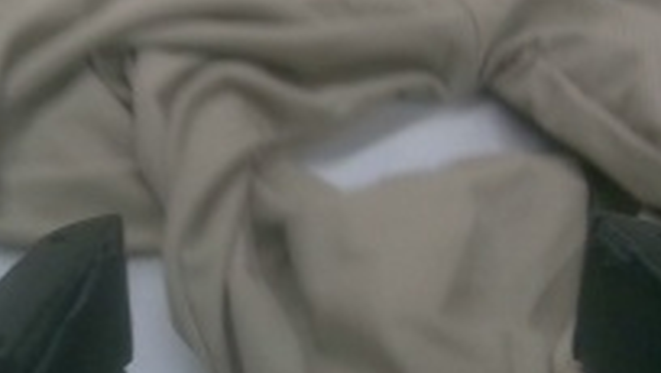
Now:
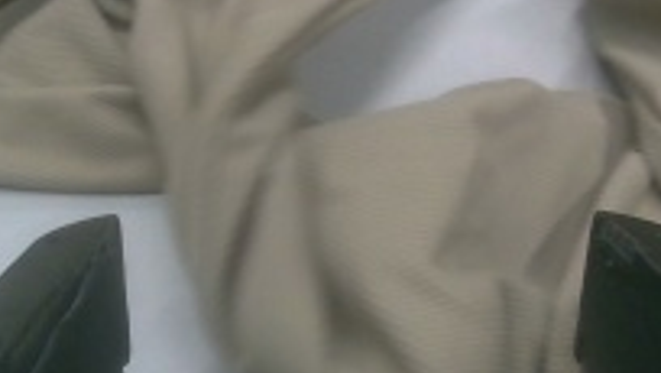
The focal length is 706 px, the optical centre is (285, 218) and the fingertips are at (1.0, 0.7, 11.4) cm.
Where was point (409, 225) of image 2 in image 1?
[414, 283]
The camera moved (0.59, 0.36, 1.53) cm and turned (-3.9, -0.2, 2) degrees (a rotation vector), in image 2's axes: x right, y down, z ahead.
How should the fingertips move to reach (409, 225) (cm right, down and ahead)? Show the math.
Match in image 1: (414, 283)
Lens distortion: small
Without the rotation = (414, 283) rotated by (3.9, 0.2, -2) degrees = (417, 230)
Shift in x = 417 - 409 = 8 px, too small to triangulate
Depth ≈ 10.7 cm
Right of the camera = (x - centre x) · depth / focal length = (409 - 285) · 10.7 / 706 = 1.9 cm
Down from the camera = (y - centre y) · depth / focal length = (225 - 218) · 10.7 / 706 = 0.1 cm
From the fingertips = (right, down, depth) - fingertips = (1.9, 0.1, 10.7) - (1.0, 0.7, 11.4) = (0.9, -0.6, -0.7) cm
Between the fingers? yes
